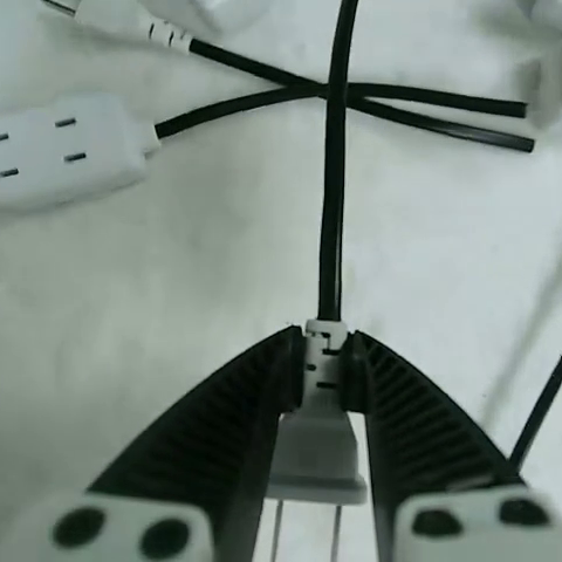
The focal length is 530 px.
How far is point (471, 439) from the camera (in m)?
0.094
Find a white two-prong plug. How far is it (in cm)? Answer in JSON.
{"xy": [314, 439], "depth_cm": 13.1}
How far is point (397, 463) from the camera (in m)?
0.091
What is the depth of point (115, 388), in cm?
19.0
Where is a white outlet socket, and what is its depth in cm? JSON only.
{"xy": [56, 153], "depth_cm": 18.8}
